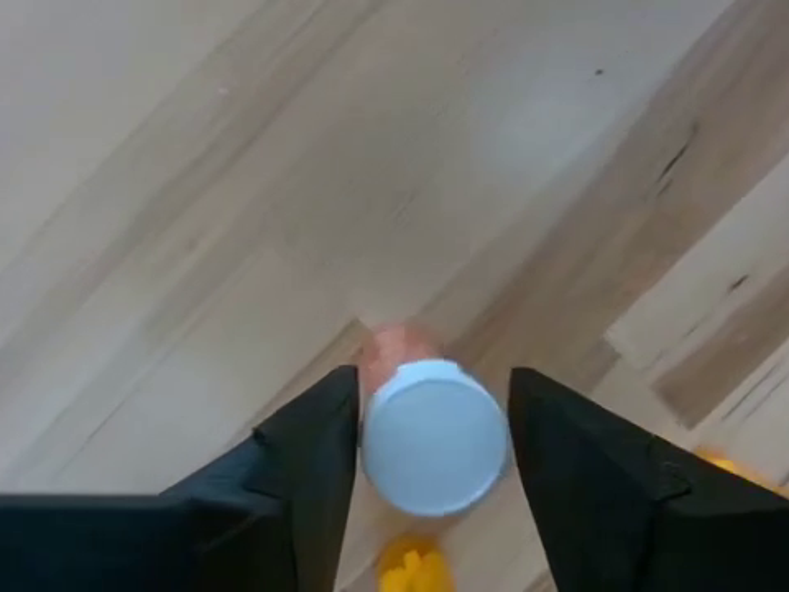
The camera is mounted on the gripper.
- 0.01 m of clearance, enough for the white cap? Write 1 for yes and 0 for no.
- 0
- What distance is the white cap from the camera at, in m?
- 0.085 m.
